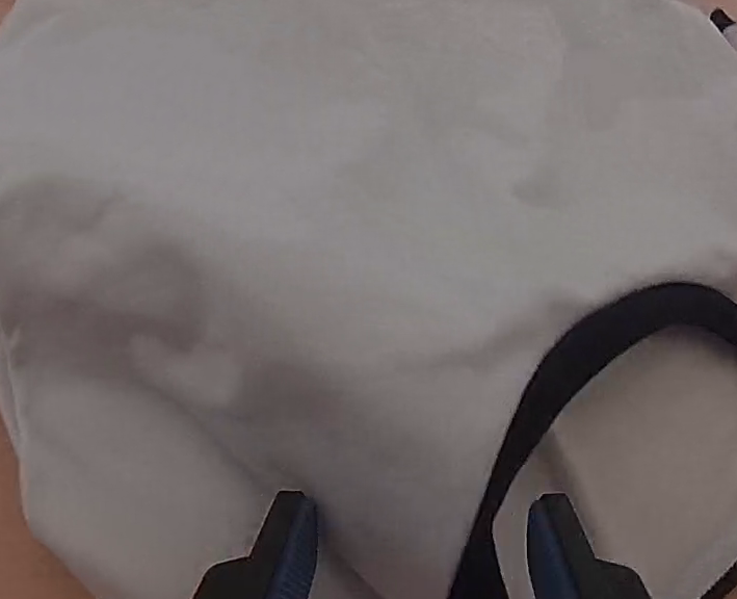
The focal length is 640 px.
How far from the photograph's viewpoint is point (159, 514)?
0.409 feet

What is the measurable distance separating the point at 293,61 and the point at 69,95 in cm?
6.4

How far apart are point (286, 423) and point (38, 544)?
6.8 cm

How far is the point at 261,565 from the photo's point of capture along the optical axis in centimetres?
9.0

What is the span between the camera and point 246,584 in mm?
85

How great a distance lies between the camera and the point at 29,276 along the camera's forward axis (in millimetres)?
128

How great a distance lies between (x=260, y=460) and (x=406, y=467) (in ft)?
0.10

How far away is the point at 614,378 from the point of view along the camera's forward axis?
0.558ft

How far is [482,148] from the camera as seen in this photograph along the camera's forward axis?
177mm

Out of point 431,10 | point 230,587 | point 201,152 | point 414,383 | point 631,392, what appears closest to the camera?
point 230,587

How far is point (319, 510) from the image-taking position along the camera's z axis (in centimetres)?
12.8

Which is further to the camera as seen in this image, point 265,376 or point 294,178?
point 294,178

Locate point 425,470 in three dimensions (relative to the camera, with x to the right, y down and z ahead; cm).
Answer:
(1.1, 3.3, 12.0)

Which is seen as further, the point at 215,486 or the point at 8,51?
the point at 8,51

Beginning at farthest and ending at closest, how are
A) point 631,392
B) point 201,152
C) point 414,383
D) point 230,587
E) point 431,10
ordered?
point 431,10 → point 631,392 → point 201,152 → point 414,383 → point 230,587

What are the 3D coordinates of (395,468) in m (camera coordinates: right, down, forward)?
(0.005, 0.033, 0.121)

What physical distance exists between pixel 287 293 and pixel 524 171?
86 mm

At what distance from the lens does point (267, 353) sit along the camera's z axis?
12.5cm

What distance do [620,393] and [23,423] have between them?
0.15 m

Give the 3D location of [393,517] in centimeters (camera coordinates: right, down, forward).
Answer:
(0.5, 4.3, 12.3)

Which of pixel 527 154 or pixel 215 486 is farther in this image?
pixel 527 154

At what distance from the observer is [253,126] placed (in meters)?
0.16

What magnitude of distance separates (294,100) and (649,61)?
0.521 feet
